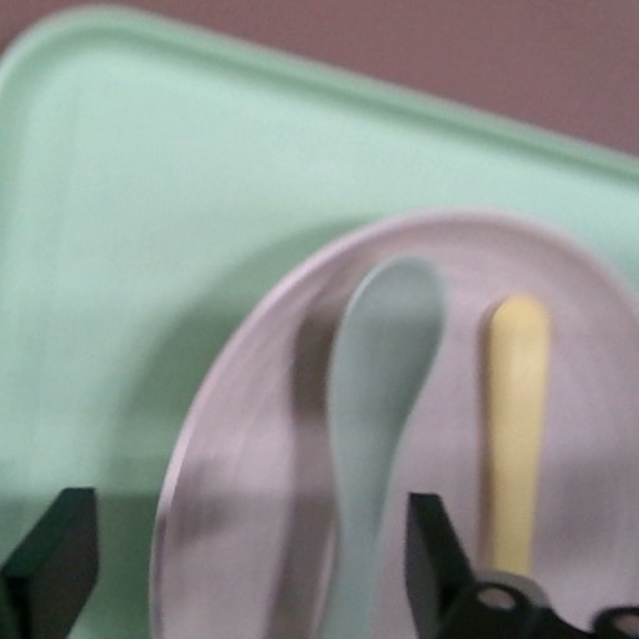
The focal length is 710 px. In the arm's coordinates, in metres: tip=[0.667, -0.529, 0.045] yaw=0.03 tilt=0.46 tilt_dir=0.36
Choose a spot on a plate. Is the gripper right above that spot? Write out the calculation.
Plate: pixel (618, 437)
Where the gripper would land: (213, 519)
Gap right in the image ≈ 0.153 m
Gap up in the image ≈ 0.007 m
Image right, in the arm's axes = (cos(yaw), sin(yaw)) = (cos(0.03), sin(0.03)) = (1.000, 0.030)
Image up, in the arm's axes = (-sin(yaw), cos(yaw)) = (-0.030, 1.000)
Move = gap right · image right + gap up · image up = 0.153 · (1.000, 0.030) + 0.007 · (-0.030, 1.000) = (0.153, 0.012) m
New position = tip + move = (0.667, -0.529) + (0.153, 0.012) = (0.820, -0.517) m
Distance to move = √(0.153² + 0.012²) = 0.153 m
Lined up (within 0.02 m)? 0.153 ≥ 0.02, so no
